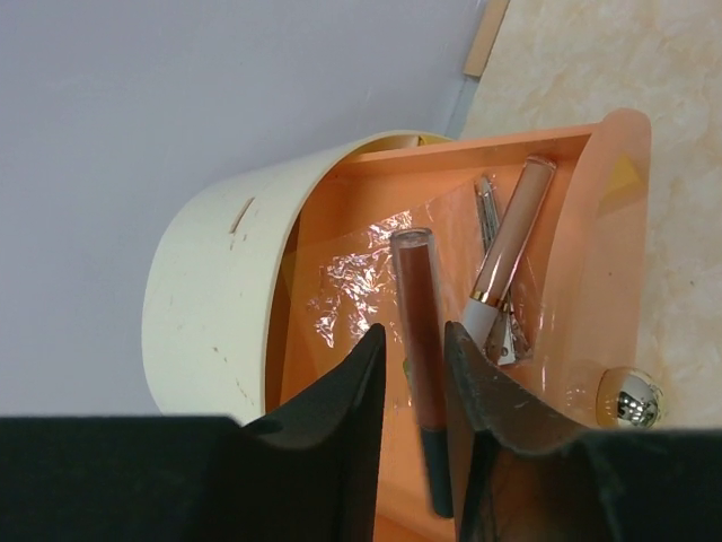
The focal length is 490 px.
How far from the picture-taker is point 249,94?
37.4 centimetres

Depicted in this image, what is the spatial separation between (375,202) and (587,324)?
0.486 feet

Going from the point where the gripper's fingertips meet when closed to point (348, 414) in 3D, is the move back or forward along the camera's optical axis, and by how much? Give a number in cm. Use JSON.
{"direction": "back", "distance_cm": 6.7}

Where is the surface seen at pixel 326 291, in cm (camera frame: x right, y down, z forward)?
(-1.7, 1.1, 26.2)

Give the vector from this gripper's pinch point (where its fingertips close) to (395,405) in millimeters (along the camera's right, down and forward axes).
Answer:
(1, 48, 95)

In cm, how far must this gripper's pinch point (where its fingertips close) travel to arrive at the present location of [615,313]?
6.9

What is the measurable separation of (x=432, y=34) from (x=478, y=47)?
0.167 ft

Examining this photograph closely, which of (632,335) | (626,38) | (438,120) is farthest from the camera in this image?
(438,120)

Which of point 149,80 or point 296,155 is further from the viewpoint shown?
point 296,155

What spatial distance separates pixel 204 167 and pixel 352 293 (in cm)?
18.6

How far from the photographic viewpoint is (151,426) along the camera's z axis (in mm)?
35

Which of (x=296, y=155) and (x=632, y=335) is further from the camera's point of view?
(x=296, y=155)

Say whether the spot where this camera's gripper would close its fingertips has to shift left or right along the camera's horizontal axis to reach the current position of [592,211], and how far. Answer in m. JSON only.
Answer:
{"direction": "right", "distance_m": 0.050}

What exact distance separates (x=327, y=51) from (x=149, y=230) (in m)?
0.194

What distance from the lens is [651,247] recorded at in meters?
0.320

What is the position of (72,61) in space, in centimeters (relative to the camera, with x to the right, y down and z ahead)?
(-17.1, -12.5, 30.9)

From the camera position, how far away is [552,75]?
0.393 m

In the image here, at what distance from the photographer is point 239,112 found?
1.232ft

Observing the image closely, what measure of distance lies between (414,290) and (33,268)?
30.8 centimetres

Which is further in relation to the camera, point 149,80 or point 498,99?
point 498,99

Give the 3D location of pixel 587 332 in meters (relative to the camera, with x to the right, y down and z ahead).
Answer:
(0.067, 0.018, 0.137)

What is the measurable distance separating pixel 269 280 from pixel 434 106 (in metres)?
0.329

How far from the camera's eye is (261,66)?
370 millimetres

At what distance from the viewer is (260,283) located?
219mm

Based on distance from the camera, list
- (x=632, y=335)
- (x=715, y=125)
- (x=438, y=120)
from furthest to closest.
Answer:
(x=438, y=120)
(x=715, y=125)
(x=632, y=335)

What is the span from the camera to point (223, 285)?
24.7 centimetres

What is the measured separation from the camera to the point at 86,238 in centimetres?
35.3
